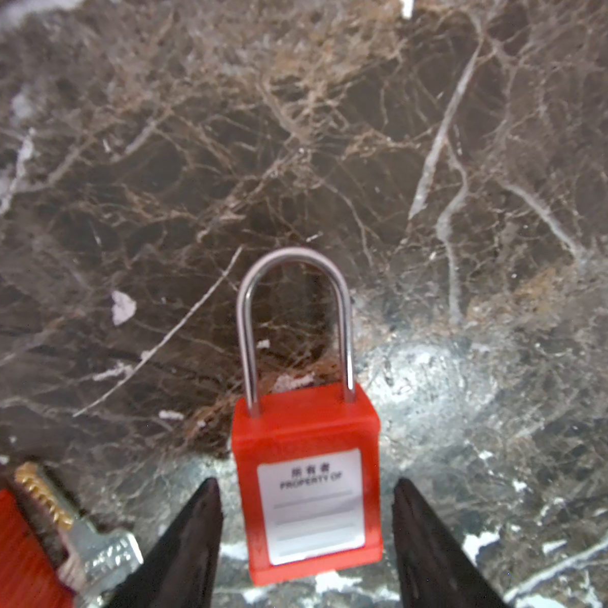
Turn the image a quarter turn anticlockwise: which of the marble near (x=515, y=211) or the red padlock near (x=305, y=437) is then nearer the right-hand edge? The red padlock.
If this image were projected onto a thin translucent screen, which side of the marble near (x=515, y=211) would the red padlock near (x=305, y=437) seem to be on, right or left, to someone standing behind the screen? Right.
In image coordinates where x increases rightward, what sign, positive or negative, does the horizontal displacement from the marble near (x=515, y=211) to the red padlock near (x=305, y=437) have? Negative.
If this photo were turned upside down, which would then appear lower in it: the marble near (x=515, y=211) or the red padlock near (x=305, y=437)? The marble.
